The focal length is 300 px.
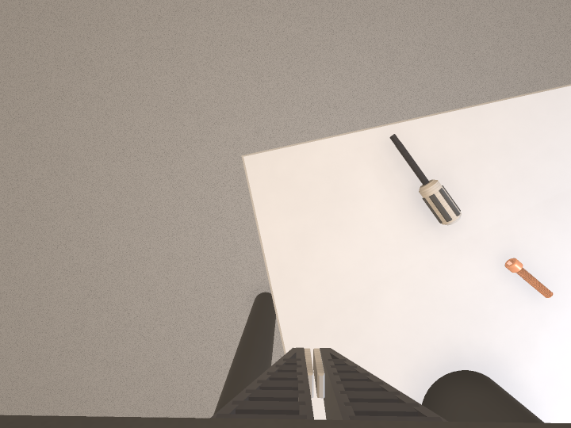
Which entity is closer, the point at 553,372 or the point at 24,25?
the point at 553,372

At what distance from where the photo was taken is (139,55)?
1154 millimetres

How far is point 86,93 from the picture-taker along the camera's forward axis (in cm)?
115.6

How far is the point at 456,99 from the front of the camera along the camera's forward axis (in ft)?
3.779

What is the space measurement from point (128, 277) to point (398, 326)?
1.128m

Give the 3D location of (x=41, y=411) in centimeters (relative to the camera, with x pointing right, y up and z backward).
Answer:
(-94.2, -76.4, -116.9)

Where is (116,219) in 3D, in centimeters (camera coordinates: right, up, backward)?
(-64.9, -2.3, -116.1)

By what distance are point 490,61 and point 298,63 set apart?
72.9cm

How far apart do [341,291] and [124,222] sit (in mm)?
1090

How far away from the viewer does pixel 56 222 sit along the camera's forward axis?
1161 mm

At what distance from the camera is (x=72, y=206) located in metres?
1.161

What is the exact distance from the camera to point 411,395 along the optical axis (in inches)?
11.95

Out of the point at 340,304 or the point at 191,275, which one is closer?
the point at 340,304

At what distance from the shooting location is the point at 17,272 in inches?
45.82

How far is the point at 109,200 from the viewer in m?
1.160

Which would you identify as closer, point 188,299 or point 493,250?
point 493,250

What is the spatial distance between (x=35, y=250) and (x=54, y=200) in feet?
0.685
